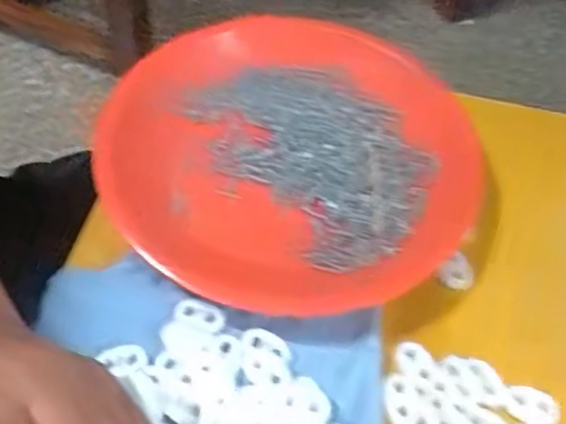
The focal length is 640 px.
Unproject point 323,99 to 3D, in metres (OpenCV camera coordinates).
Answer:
(0.024, -0.067, 0.374)

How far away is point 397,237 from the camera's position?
1.033ft

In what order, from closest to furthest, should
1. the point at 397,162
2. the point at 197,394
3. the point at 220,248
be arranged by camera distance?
the point at 197,394
the point at 220,248
the point at 397,162

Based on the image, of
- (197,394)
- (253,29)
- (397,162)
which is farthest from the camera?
(253,29)

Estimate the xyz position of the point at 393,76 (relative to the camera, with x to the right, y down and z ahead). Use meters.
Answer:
(0.066, -0.082, 0.378)

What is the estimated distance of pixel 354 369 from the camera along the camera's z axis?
0.944ft

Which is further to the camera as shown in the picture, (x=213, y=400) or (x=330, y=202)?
(x=330, y=202)

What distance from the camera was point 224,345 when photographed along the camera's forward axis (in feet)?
0.949

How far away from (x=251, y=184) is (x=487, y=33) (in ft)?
3.499

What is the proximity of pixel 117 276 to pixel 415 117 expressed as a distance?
18.7cm

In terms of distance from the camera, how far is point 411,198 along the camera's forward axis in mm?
333

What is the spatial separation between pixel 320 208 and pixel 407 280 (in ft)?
0.203

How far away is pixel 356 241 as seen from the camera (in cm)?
31.6

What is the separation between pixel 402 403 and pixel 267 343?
6.3cm

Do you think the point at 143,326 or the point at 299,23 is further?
the point at 299,23

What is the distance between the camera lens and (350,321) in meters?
0.294

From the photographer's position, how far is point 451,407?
0.930 feet

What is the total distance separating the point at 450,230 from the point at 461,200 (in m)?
0.024

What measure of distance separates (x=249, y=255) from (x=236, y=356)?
4.8 centimetres

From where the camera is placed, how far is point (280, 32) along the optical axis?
381mm

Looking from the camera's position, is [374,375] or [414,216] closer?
[374,375]

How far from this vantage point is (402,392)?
11.19 inches

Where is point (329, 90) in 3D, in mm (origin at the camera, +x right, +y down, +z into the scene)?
(28, -73, 379)
